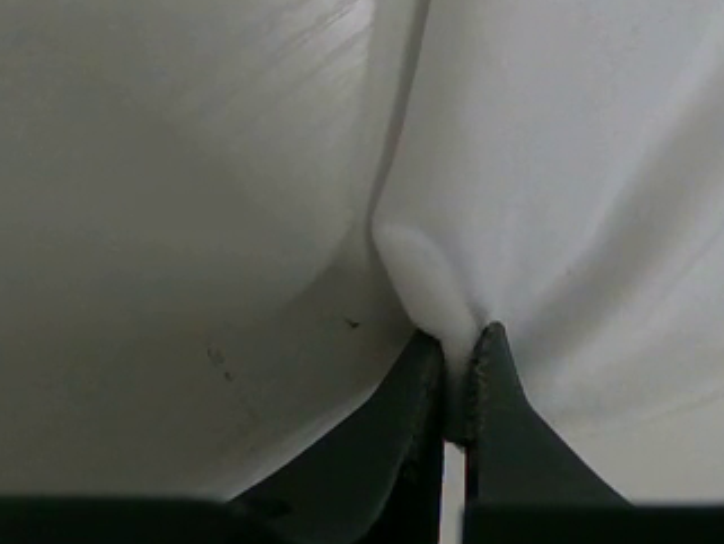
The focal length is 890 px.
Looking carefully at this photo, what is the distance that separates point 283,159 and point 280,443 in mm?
46

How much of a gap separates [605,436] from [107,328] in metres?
0.116

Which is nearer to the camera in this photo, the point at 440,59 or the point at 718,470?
the point at 440,59

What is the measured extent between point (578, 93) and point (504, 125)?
0.017m

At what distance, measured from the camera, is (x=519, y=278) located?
153mm

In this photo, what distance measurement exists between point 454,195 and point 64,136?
56 mm

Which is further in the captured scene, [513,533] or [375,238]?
[375,238]

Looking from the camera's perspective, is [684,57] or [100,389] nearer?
[100,389]

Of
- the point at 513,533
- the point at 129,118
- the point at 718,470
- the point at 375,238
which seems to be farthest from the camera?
the point at 718,470

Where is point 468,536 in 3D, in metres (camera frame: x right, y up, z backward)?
(0.004, -0.010, -0.034)

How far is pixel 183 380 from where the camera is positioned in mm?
127

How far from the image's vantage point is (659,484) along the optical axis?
0.705ft

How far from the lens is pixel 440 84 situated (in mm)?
127

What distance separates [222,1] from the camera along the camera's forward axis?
0.108 meters

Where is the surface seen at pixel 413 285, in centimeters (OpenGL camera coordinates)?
(0.8, -0.2, -13.9)

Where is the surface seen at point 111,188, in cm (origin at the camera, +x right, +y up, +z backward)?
(-2.9, 1.0, -11.0)

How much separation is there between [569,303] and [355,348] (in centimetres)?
4.5

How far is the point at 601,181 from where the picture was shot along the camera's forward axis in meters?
0.156

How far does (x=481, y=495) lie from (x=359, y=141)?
0.061m

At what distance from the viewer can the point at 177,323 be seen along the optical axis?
0.123 m

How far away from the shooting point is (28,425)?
117mm

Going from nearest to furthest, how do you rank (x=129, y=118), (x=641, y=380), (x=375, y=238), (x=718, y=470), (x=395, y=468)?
(x=395, y=468)
(x=129, y=118)
(x=375, y=238)
(x=641, y=380)
(x=718, y=470)

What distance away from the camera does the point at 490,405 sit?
0.105 m
